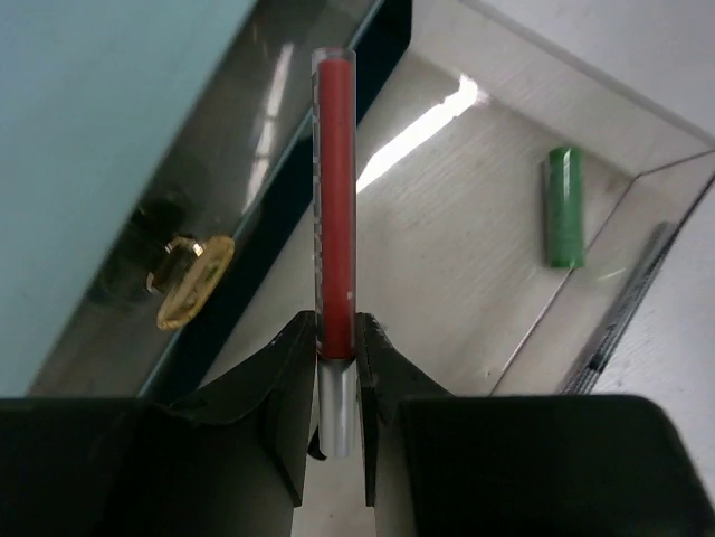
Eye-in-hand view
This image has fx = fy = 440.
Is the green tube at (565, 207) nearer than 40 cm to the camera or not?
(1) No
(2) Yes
(2) Yes
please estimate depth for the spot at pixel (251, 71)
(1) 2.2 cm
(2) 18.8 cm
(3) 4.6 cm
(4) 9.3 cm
(2) 18.8 cm
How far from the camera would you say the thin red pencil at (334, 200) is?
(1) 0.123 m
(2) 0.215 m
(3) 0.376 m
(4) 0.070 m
(1) 0.123 m
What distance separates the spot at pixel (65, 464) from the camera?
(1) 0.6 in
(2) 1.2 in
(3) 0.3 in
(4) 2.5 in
(2) 1.2 in
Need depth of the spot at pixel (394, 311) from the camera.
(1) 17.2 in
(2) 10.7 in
(2) 10.7 in
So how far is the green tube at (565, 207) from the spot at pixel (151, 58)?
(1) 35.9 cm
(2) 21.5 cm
(2) 21.5 cm
